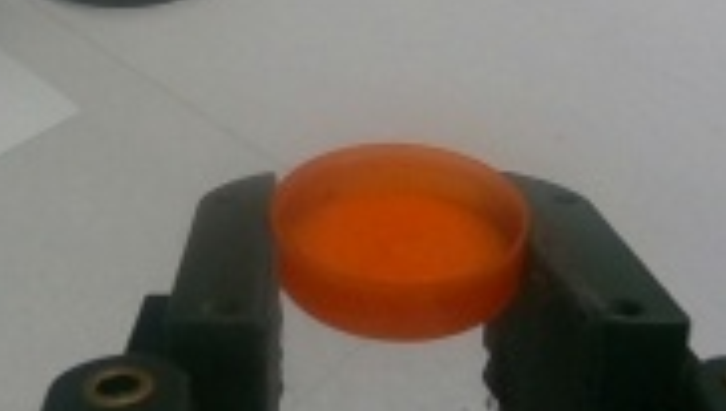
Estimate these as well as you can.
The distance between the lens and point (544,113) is 0.242 metres.
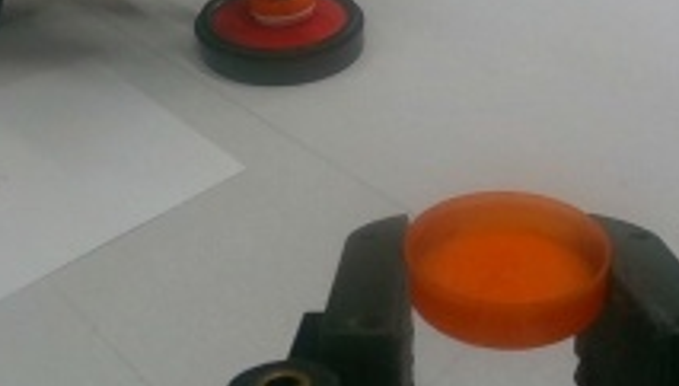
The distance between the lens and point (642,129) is 0.246 metres.
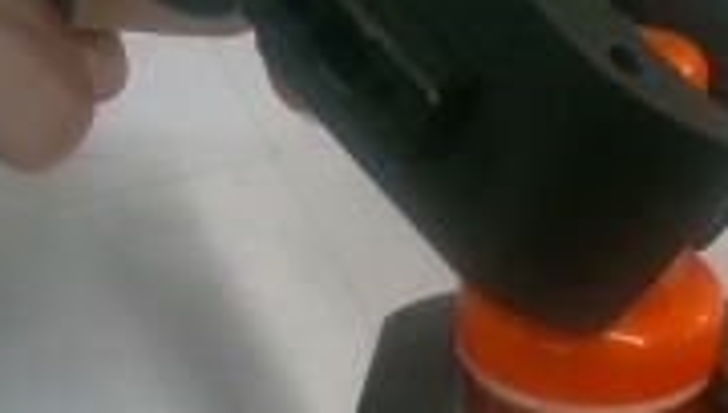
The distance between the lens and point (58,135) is 0.102 metres.
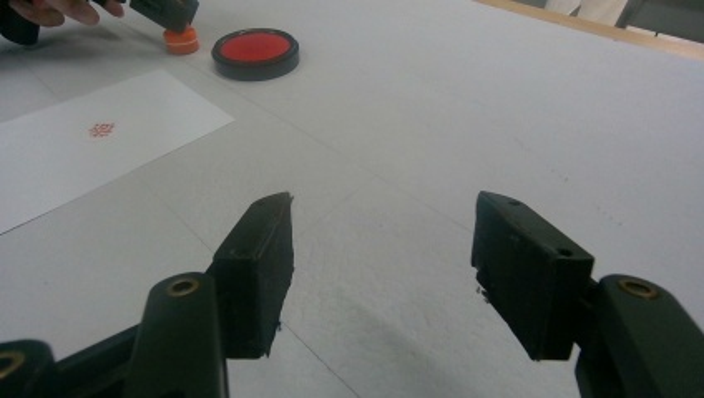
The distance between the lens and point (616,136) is 0.230 metres.
